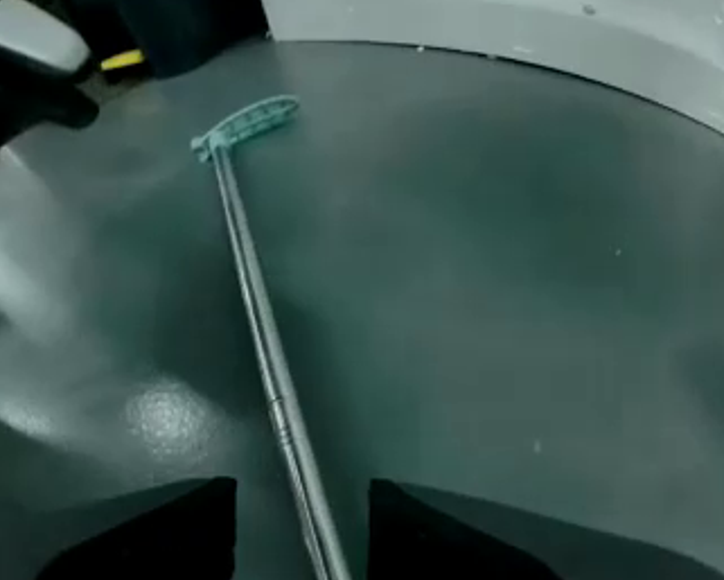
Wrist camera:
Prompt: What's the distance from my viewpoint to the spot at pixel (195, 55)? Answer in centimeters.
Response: 54 cm

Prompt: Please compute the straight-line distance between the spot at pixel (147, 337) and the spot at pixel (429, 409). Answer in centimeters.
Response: 20 cm

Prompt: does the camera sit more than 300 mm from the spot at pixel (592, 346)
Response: no

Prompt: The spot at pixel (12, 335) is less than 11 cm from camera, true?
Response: no

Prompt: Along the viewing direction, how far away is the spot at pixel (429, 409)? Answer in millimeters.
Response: 186 mm

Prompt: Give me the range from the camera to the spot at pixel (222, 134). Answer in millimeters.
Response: 338 mm

